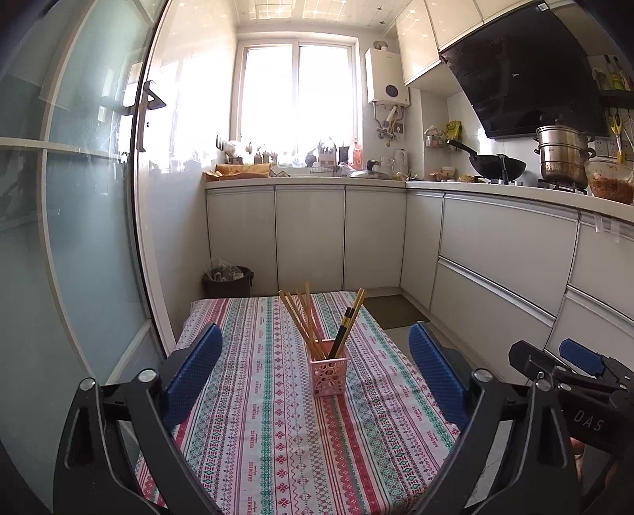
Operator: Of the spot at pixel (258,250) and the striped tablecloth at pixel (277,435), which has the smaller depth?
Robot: Comparing the spot at pixel (258,250) with the striped tablecloth at pixel (277,435), the nearer to the camera is the striped tablecloth at pixel (277,435).
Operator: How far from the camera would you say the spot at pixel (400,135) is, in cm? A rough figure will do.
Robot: Relative to the camera, the spot at pixel (400,135) sits at a depth of 179 cm.
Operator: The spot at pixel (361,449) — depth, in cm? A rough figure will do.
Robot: The spot at pixel (361,449) lies at roughly 32 cm from the camera.
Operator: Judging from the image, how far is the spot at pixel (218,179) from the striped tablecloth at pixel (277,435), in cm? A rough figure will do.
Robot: Between the spot at pixel (218,179) and the striped tablecloth at pixel (277,435), the distance is 126 cm.
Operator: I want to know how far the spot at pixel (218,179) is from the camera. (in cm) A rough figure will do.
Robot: The z-distance from the camera to the spot at pixel (218,179) is 123 cm.
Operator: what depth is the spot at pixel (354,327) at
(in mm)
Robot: The camera sees the spot at pixel (354,327) at a depth of 716 mm.
